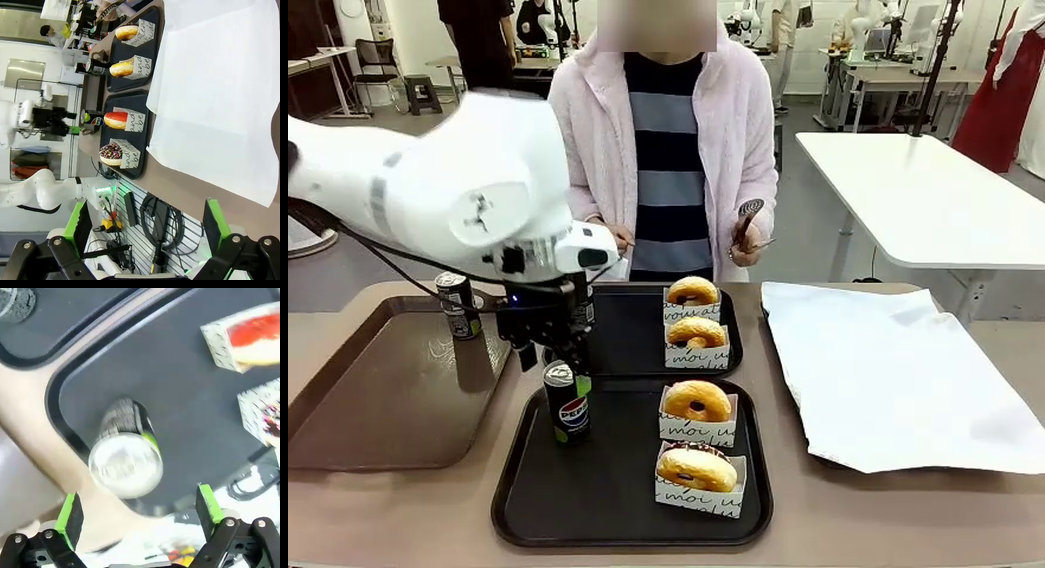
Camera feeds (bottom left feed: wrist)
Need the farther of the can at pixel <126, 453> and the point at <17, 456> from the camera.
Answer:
the point at <17, 456>
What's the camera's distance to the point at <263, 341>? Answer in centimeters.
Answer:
~14.8 cm
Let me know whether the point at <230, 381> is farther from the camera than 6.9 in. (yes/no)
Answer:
yes
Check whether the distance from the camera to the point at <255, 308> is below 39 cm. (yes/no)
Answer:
yes
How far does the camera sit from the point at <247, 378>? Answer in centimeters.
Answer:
~24.8 cm
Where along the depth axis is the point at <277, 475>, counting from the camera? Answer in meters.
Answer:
~0.491 m
